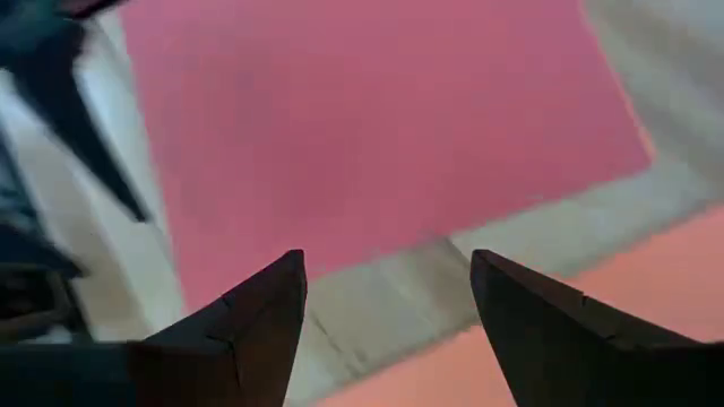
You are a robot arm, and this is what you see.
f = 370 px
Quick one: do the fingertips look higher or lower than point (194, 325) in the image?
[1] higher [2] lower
[1] higher

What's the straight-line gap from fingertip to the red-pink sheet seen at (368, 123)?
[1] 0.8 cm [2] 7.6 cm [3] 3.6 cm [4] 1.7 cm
[2] 7.6 cm

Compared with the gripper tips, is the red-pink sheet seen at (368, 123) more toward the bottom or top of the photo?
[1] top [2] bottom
[1] top

